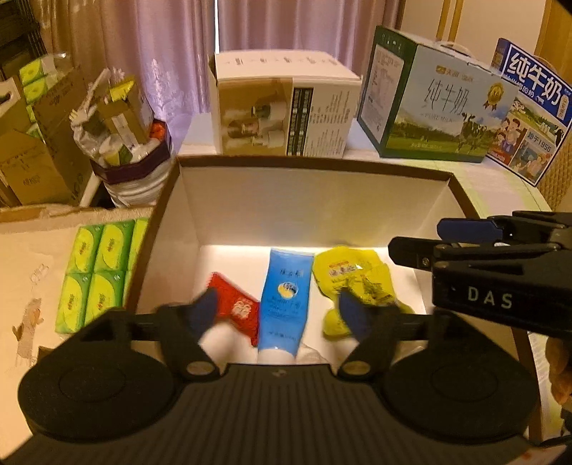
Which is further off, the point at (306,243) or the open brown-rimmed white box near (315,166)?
The point at (306,243).
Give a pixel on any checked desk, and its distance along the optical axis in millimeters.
Not in view.
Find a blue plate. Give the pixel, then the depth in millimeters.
No blue plate in view.
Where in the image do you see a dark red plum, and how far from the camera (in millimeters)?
No dark red plum visible.
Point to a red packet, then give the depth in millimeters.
(236,308), 221 mm
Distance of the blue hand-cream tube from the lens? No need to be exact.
225 mm.
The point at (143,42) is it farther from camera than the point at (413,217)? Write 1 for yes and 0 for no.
1
